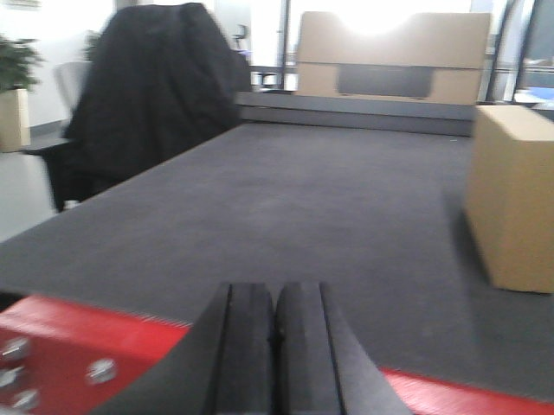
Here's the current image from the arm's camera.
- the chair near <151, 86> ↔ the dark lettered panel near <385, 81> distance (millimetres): 631
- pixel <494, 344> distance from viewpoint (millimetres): 343
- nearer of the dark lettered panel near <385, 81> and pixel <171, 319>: pixel <171, 319>
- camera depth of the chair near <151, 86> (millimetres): 1081
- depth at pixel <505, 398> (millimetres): 290
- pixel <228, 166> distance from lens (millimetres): 811
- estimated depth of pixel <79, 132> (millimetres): 1097
